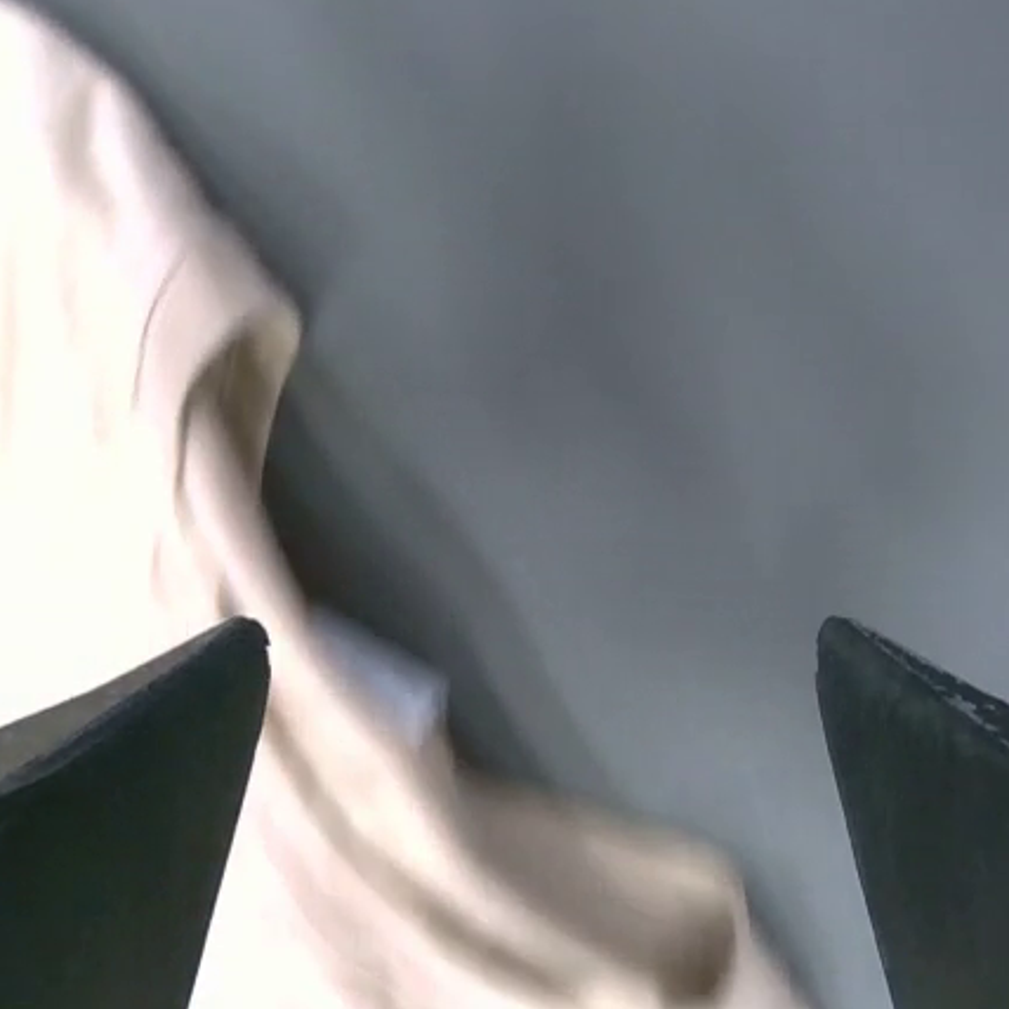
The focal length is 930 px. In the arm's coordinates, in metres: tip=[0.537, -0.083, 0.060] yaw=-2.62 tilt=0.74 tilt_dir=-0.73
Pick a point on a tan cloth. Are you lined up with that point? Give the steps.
Tan cloth: pixel (53, 350)
Spot straight below the gripper: (596, 579)
Gap right in the picture ≈ -0.121 m
Gap up in the picture ≈ 0.044 m
Picture right, in the arm's axes = (cos(yaw), sin(yaw)) = (cos(-2.62), sin(-2.62)) = (-0.867, -0.498)
Picture up, in the arm's axes = (-sin(yaw), cos(yaw)) = (0.498, -0.867)
Move = gap right × picture right + gap up × picture up = -0.121 × (-0.867, -0.498) + 0.044 × (0.498, -0.867) = (0.127, 0.022) m
Target = tip + move = (0.537, -0.083) + (0.127, 0.022) = (0.664, -0.061) m
Length of the move = √(0.127² + 0.022²) = 0.129 m
Lined up (within 0.02 m)? 0.129 ≥ 0.02, so no
